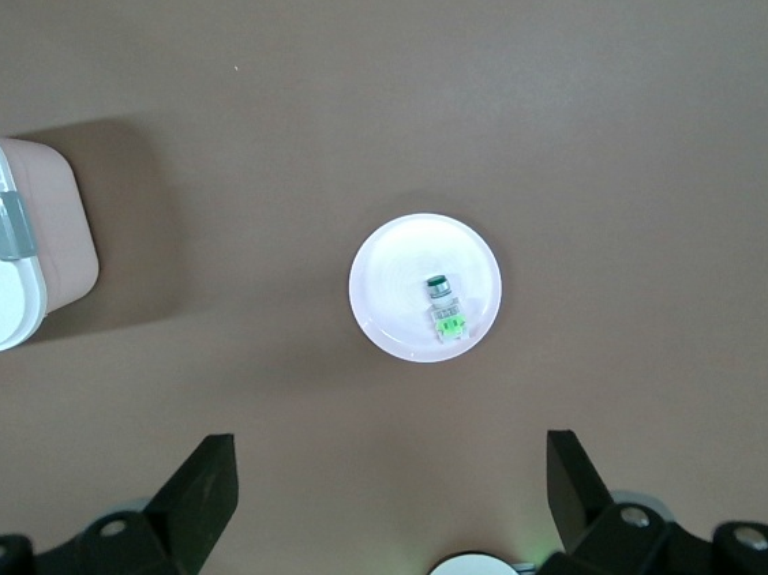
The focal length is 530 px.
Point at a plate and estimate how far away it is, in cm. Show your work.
Position in the image: (415, 248)
Edge pixels: (349, 288), (501, 288)
Size in the image = 501 − 349 = 152 px
Actual size ≈ 18.4 cm
Distance = focal length × actual size / size in the image = 530 × 18.4 / 152 = 64.2 cm
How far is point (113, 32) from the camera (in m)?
0.618
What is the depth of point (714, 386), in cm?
66.5
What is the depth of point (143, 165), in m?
0.643
